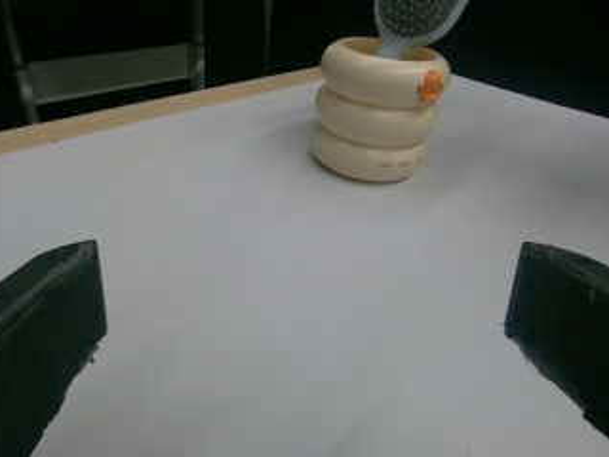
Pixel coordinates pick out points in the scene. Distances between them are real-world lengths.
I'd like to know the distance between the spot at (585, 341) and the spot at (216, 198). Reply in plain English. The real-world distance between the spot at (585, 341) and the spot at (216, 198) is approximately 26.7 cm.
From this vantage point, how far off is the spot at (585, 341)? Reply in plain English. The spot at (585, 341) sits 7.5 cm from the camera.
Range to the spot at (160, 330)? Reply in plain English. The z-distance from the camera to the spot at (160, 330) is 20.7 cm.
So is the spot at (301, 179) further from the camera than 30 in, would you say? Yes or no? No
